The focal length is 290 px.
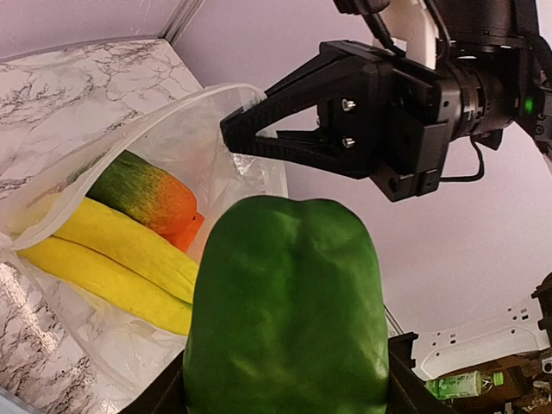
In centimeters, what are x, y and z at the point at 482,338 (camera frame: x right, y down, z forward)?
(25.6, 16.0, 28.6)

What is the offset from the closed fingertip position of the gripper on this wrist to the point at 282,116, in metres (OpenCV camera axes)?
(0.000, -0.101, 0.046)

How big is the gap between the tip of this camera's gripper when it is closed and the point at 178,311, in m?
0.14

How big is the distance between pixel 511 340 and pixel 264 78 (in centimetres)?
57.4

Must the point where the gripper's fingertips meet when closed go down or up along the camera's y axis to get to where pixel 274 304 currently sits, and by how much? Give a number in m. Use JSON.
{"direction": "up", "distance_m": 0.029}

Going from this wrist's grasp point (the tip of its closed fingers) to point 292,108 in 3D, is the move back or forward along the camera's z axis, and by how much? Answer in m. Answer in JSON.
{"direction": "forward", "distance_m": 0.042}

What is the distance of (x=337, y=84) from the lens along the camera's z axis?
0.412ft

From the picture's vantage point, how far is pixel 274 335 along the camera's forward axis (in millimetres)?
71

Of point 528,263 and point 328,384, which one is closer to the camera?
point 328,384

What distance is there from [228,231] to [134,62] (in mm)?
516

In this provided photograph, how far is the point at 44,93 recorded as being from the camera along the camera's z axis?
0.30m

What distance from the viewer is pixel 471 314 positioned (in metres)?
0.53

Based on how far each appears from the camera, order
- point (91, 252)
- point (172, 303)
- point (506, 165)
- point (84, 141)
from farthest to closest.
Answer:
point (506, 165), point (84, 141), point (172, 303), point (91, 252)

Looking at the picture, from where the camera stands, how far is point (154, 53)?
1.589 ft

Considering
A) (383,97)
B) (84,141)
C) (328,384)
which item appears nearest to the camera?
(328,384)

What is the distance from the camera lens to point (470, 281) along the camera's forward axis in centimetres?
50.4

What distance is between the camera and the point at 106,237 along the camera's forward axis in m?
0.18

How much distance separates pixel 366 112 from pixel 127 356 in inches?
12.55

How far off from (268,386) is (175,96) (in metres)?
0.52

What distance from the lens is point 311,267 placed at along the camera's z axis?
0.08 meters

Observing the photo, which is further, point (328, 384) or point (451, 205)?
point (451, 205)

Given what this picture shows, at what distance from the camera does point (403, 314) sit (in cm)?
61.8

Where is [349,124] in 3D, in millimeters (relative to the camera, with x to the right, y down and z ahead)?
(34, -44, 140)

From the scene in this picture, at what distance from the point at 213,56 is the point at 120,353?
554 millimetres

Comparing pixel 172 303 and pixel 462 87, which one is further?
pixel 172 303

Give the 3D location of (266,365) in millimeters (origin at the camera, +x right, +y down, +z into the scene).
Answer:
(-4, 39, 67)

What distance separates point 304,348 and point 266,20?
0.55 meters
